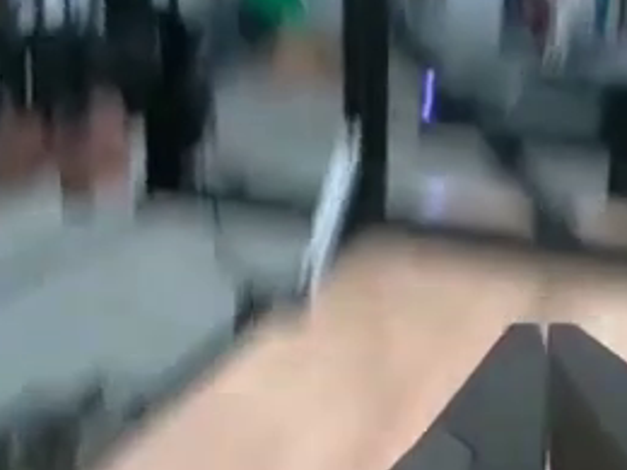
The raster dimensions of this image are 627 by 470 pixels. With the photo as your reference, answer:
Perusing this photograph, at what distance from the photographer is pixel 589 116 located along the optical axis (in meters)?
1.028

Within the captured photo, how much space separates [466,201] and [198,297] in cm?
30.9

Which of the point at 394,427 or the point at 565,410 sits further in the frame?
the point at 394,427

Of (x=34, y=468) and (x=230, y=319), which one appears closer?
(x=34, y=468)

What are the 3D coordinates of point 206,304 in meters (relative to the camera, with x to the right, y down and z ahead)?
(-0.084, 0.058, 0.683)

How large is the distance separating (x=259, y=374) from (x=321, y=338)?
65 millimetres

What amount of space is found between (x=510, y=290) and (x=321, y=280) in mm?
170

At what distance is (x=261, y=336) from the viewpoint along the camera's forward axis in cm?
62.7

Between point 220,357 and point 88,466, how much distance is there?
13.9 centimetres

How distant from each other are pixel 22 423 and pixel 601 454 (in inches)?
16.39

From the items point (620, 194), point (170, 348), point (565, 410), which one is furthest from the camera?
point (620, 194)

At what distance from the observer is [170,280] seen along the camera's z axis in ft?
2.395

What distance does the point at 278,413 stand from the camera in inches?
20.85

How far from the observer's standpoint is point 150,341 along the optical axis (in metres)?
0.630

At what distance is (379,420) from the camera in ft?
1.679

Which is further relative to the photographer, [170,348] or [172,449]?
[170,348]

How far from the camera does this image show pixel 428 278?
0.713m

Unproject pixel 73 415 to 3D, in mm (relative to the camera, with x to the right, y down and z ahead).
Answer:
(-130, 101, 476)

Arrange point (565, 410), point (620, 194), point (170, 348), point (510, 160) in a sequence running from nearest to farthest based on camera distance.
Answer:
point (565, 410) < point (170, 348) < point (510, 160) < point (620, 194)

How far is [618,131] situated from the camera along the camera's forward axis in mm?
1006

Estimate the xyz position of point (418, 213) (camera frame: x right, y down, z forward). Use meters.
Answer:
(0.112, -0.023, 0.815)

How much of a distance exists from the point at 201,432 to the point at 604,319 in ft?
1.087

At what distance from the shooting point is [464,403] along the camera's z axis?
0.078 m
